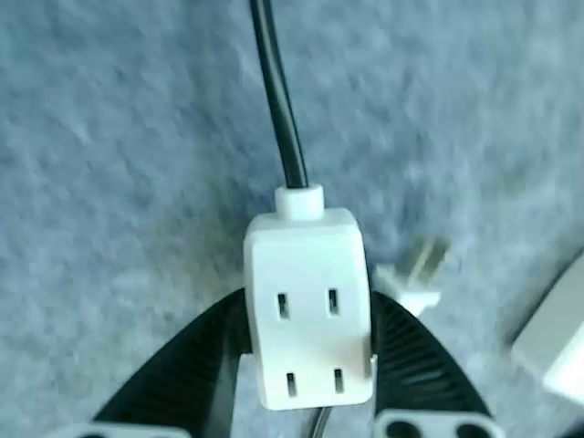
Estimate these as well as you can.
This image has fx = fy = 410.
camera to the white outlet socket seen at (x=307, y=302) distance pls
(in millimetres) 101 millimetres
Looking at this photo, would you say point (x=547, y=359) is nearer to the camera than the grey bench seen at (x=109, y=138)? Nope
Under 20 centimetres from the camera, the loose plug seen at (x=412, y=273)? Yep
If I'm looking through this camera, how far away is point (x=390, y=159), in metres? 0.130 metres
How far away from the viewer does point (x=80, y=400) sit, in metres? 0.142 metres
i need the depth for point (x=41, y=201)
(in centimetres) 11.9 centimetres
